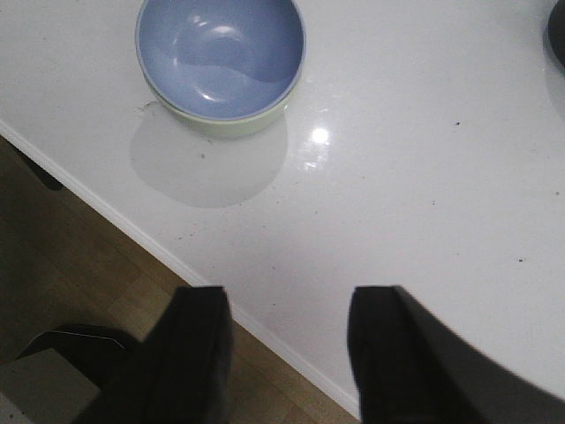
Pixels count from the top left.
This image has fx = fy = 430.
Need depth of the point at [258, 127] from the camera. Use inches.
Estimated at 14.4 inches.

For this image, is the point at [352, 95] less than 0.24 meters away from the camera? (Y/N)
N

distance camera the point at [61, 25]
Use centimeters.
About 43.8 centimeters.

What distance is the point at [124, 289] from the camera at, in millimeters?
Roughly 1062 millimeters.

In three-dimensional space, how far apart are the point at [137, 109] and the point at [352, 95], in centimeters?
roughly 20.5 centimeters

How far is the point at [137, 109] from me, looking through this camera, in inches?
Close to 16.0 inches.

